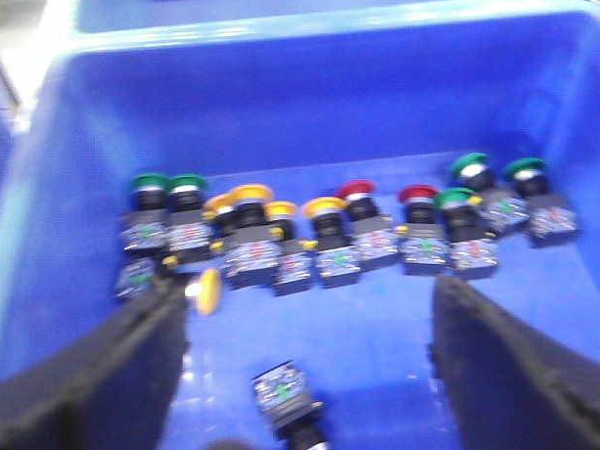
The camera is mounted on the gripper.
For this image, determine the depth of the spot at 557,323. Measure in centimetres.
39.7 centimetres.
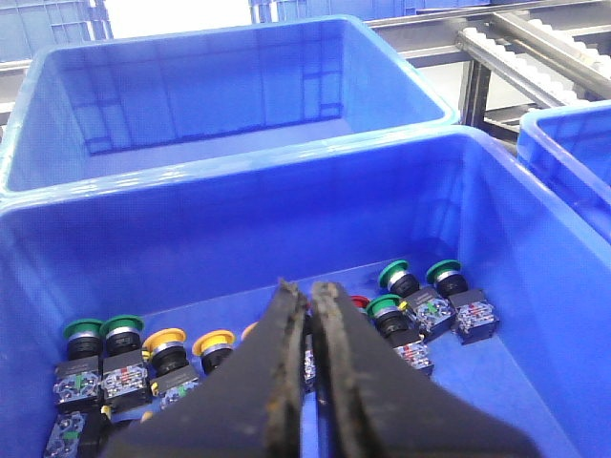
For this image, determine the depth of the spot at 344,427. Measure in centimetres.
7.6 centimetres.
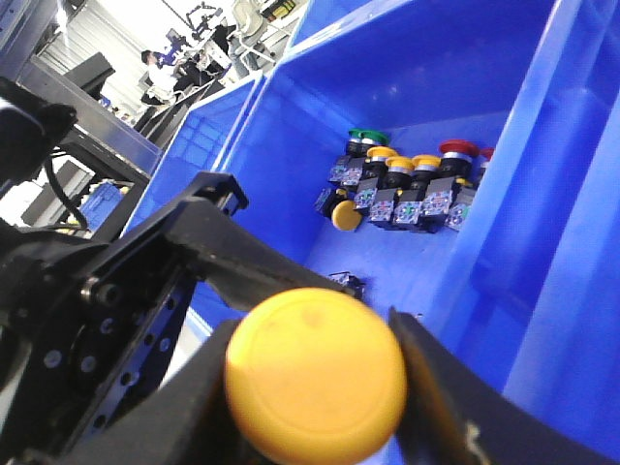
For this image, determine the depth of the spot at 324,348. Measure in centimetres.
9.6 centimetres.
